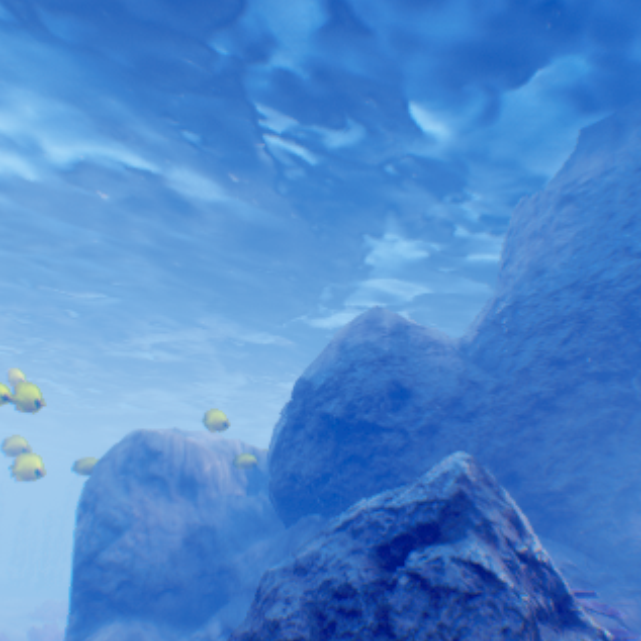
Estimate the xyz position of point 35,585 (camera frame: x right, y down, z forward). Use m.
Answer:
(-22.46, 20.85, 49.54)

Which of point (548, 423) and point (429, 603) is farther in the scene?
point (548, 423)

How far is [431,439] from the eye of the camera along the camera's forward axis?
35.6 ft

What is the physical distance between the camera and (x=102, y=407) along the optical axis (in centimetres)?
4553

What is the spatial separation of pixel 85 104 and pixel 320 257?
28.8ft

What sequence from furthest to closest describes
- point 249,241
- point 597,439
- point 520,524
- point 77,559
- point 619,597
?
point 249,241 → point 77,559 → point 597,439 → point 619,597 → point 520,524

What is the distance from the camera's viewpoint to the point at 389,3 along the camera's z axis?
1077 cm

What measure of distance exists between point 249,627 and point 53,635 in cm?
2158

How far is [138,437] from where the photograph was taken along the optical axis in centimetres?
1316

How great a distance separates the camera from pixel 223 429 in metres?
52.3

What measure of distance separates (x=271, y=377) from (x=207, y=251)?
1577 cm

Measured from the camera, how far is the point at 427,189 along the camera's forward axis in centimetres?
1621

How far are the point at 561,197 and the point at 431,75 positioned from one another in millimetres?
3321

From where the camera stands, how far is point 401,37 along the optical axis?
37.7 feet

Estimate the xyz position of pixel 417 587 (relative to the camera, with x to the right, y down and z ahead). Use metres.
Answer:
(0.79, 2.19, 5.30)

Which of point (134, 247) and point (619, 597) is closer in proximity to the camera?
point (619, 597)

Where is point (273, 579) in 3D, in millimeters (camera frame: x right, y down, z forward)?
(-473, 2582, 6381)

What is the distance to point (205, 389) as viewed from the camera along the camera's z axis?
1515 inches

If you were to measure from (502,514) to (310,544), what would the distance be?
1930 mm

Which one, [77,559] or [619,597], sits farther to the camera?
[77,559]

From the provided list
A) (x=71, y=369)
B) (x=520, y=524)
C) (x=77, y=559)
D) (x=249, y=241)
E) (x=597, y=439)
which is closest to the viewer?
(x=520, y=524)

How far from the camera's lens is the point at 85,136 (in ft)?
47.7

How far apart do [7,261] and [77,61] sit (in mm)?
11352
